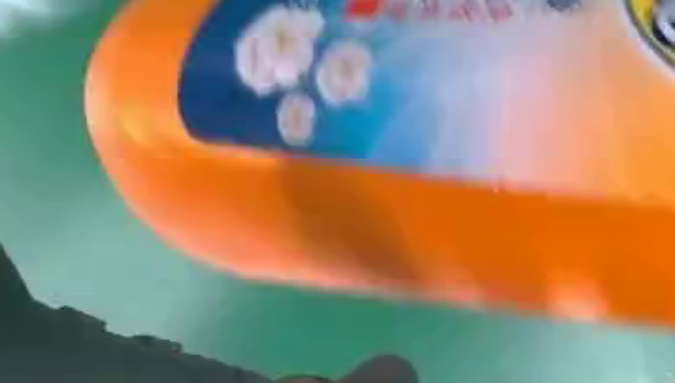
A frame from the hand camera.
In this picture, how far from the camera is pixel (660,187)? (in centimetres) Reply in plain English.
Pixel (660,187) sits 12.4 cm from the camera.
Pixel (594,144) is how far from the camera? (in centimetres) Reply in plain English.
Looking through the camera, pixel (594,144) is about 13.1 cm away.
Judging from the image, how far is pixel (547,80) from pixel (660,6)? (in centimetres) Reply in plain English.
The distance from pixel (547,80) to pixel (660,6) is 2.2 cm.
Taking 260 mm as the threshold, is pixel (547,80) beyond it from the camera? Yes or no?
no
